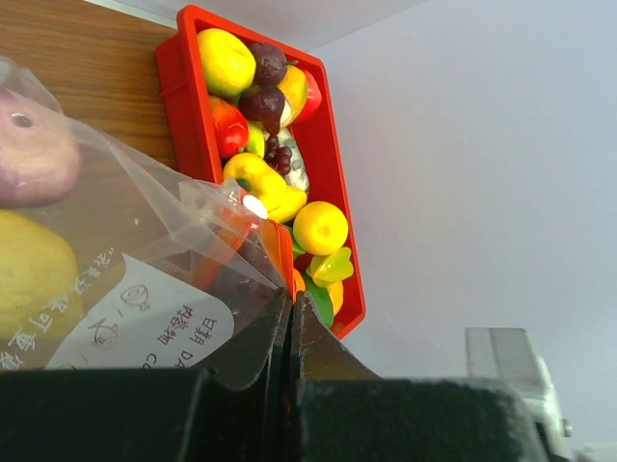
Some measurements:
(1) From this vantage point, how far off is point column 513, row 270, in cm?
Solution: 60.3 cm
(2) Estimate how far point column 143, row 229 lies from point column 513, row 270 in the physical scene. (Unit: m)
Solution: 0.586 m
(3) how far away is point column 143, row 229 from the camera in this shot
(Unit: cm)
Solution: 18.4 cm
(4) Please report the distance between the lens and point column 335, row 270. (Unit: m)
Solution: 0.560 m
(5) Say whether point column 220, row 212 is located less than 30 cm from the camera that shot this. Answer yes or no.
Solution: Yes
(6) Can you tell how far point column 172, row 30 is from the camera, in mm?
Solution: 453 mm
